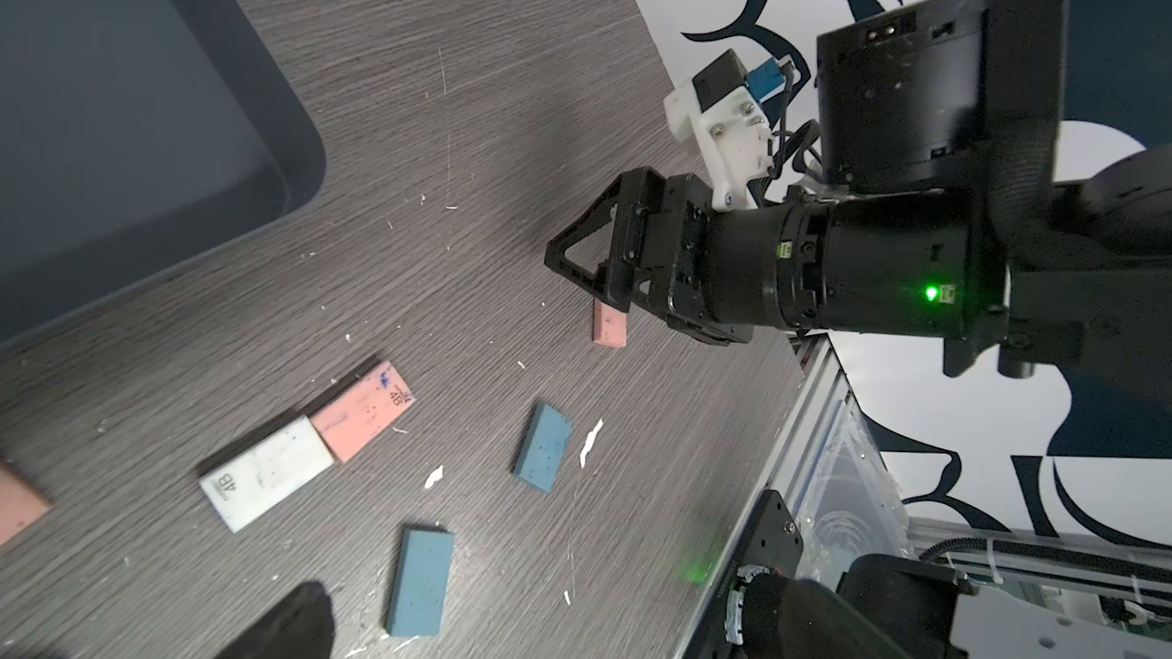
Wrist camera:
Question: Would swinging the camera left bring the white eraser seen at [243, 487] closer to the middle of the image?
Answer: yes

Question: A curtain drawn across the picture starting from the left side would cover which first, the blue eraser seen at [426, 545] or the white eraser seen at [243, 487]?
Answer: the white eraser

